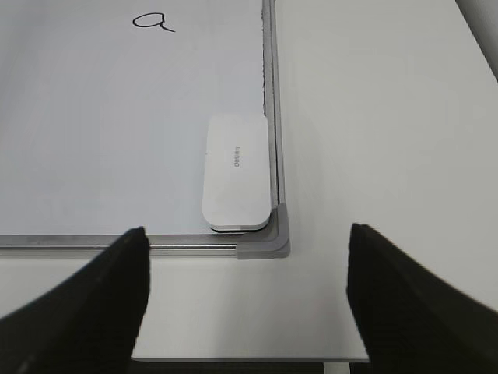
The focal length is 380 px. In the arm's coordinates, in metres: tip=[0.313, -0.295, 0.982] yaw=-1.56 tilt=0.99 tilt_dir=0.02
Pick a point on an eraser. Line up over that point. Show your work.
Eraser: pixel (235, 172)
Going straight down, the gripper lands at: (246, 348)
Error right in the picture ≈ -0.008 m
Error up in the picture ≈ 0.141 m
Picture right, in the arm's axes = (cos(yaw), sin(yaw)) = (cos(-1.56), sin(-1.56)) = (0.011, -1.000)
Picture up, in the arm's axes = (-sin(yaw), cos(yaw)) = (1.000, 0.011)
Move = error right × picture right + error up × picture up = -0.008 × (0.011, -1.000) + 0.141 × (1.000, 0.011) = (0.141, 0.010) m
New position = tip + move = (0.313, -0.295) + (0.141, 0.010) = (0.454, -0.285) m
Distance to move = √(0.141² + 0.010²) = 0.141 m
Lined up before moving (within 0.02 m)? 0.141 ≥ 0.02, so no
